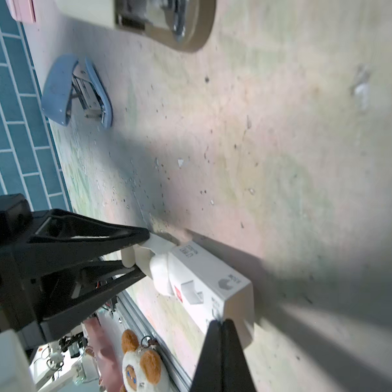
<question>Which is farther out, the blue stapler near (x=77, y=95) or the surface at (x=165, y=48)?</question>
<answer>blue stapler near (x=77, y=95)</answer>
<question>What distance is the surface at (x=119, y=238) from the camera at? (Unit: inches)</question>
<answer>6.4</answer>
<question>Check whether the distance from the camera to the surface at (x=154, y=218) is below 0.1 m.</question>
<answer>no</answer>
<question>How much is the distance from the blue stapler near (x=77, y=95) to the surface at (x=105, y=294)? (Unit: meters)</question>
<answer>0.155</answer>
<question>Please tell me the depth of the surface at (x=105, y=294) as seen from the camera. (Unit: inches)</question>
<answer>6.6</answer>
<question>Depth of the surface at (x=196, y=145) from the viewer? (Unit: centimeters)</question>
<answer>11.2</answer>
